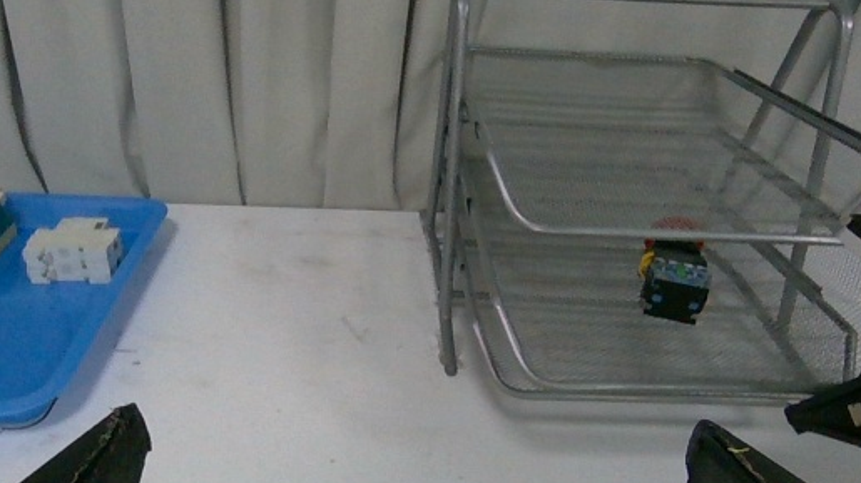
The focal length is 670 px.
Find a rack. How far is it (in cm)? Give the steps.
Position in the image: (455, 164)
Edge pixels: (431, 186), (839, 207)
Size in the image = sqrt((839 - 431)^2 + (207 - 186)^2) = 409 px
True size: about 34.0 cm
Depth = focal length * true size / size in the image = 670 * 34.0 / 409 = 55.7 cm
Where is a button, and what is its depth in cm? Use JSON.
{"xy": [662, 289], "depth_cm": 41.8}
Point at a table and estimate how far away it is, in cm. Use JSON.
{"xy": [298, 416], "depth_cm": 47.2}
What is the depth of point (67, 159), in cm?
71.2
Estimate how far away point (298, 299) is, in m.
0.601
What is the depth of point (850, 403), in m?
0.325
